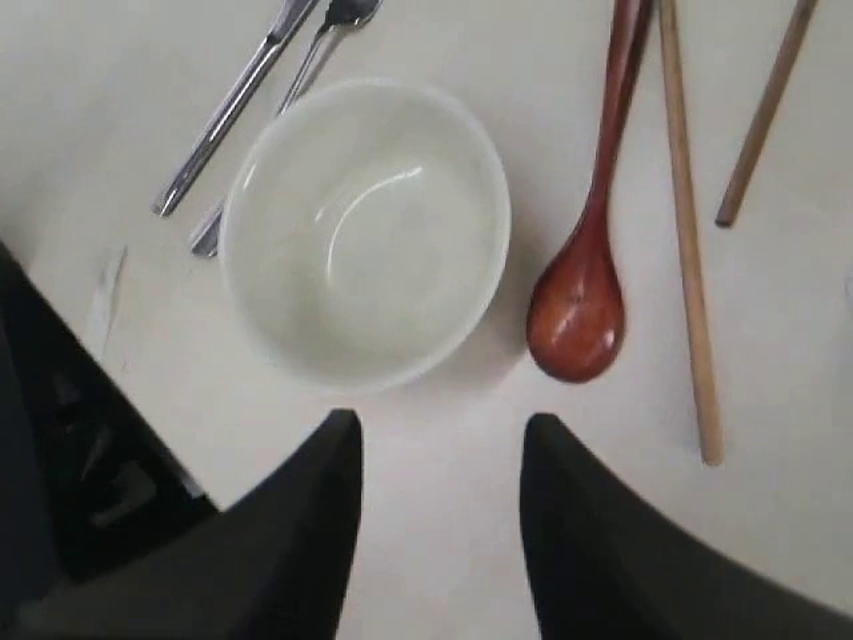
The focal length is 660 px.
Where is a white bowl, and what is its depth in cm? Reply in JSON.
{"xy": [365, 239], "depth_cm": 31.9}
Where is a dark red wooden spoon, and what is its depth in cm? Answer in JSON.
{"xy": [576, 316], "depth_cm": 26.0}
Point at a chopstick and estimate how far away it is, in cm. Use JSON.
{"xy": [673, 83], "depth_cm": 28.2}
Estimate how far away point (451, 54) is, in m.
0.320
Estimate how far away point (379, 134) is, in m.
0.295
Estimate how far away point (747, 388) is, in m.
0.259
